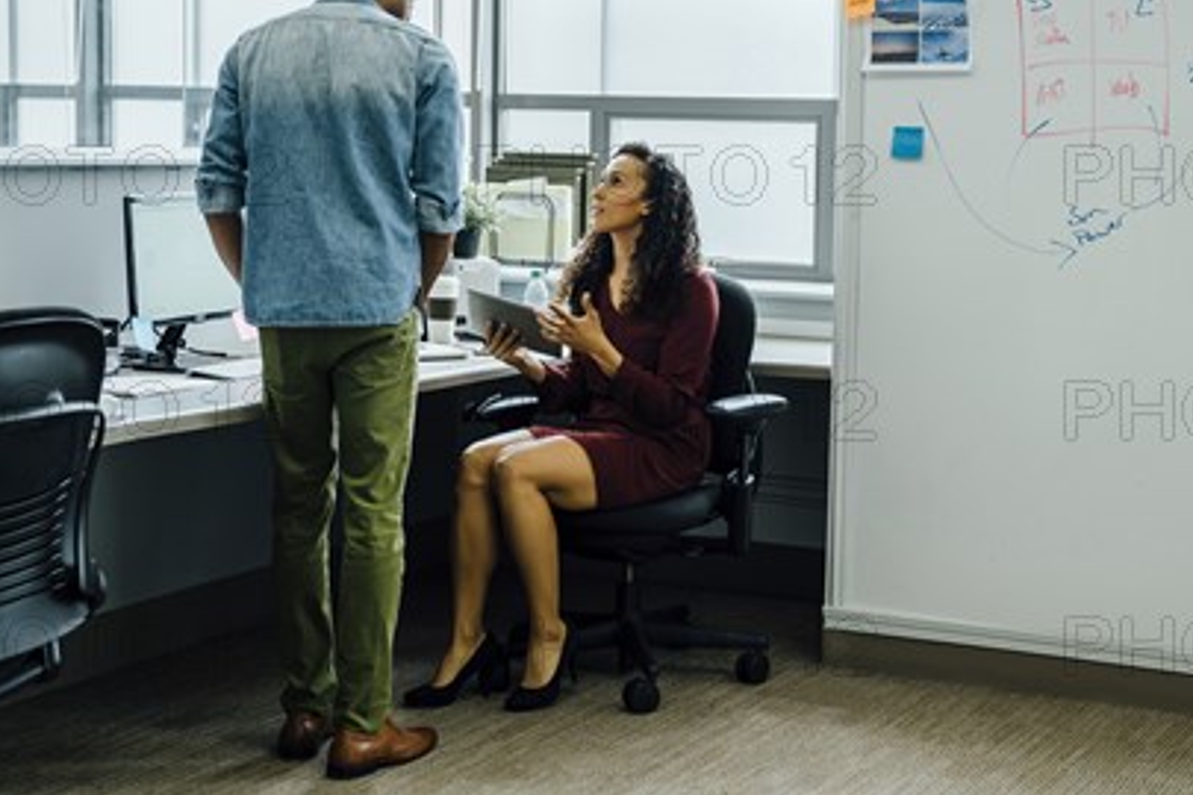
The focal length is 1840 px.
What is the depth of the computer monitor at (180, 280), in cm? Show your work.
Opposite edges: (181, 193), (180, 369)
True size ≈ 33.7 cm
Apparent size = √((181 - 180)² + (369 - 193)²) = 176 px
Depth = focal length · true size / apparent size = 1840 · 33.7 / 176 = 352.3 cm
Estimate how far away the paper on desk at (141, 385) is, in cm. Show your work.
Opposite edges: (103, 387), (191, 383)
True size ≈ 15.3 cm
Apparent size = √((191 - 103)² + (387 - 383)²) = 88 px
Depth = focal length · true size / apparent size = 1840 · 15.3 / 88 = 319.9 cm
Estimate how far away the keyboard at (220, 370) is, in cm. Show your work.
Opposite edges: (189, 372), (261, 368)
True size ≈ 13.4 cm
Apparent size = √((261 - 189)² + (372 - 368)²) = 72 px
Depth = focal length · true size / apparent size = 1840 · 13.4 / 72 = 342.4 cm
